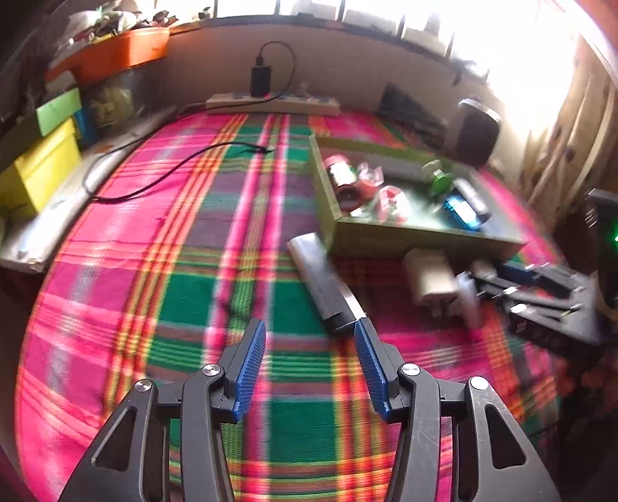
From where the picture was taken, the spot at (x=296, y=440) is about 10 cm away.
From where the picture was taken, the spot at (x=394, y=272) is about 18 cm away.
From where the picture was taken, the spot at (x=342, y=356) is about 13 cm away.
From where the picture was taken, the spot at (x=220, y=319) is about 14 cm away.
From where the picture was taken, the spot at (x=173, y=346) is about 12 cm away.
